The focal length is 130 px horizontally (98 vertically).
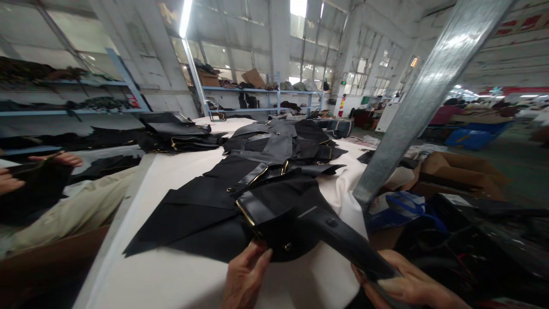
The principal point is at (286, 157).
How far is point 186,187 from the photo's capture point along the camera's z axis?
492mm

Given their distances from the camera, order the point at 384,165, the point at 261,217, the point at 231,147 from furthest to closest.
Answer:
the point at 231,147, the point at 384,165, the point at 261,217

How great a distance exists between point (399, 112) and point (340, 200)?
0.34 meters

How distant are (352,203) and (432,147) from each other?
2.34 metres

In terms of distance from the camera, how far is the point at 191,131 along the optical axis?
0.95 m

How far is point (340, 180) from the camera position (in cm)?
48.4

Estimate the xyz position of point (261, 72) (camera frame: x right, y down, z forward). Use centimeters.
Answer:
(-70.0, -317.7, 376.5)

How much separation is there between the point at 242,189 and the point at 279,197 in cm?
13.5

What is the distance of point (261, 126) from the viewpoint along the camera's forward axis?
2.780 feet

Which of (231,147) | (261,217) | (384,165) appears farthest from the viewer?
(231,147)

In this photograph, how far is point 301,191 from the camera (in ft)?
1.26

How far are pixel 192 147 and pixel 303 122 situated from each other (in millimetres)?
757

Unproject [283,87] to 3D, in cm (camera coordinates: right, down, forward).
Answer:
(-7.2, -249.5, 358.0)

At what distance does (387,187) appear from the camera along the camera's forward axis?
0.96 meters

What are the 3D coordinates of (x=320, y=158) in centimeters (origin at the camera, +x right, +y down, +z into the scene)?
(16.9, 1.1, 66.1)

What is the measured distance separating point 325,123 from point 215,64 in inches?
126.29

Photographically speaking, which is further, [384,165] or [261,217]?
[384,165]

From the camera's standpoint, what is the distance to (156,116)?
0.87 meters

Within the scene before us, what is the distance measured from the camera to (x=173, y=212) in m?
0.37

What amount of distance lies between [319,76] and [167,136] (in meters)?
5.66

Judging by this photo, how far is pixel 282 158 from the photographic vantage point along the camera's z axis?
2.031 feet

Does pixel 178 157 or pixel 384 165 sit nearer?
pixel 384 165
